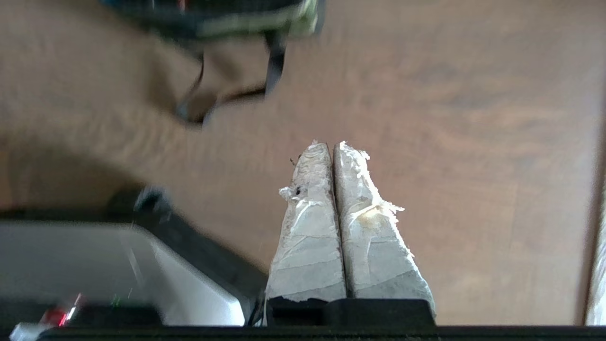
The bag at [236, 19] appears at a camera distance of 40.4 centimeters.
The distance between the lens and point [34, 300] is 37.5 centimeters.
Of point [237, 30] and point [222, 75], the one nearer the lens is point [237, 30].
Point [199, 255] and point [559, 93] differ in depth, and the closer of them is point [199, 255].
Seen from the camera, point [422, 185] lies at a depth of 56.4 centimeters.
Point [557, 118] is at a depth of 52.7 centimeters.
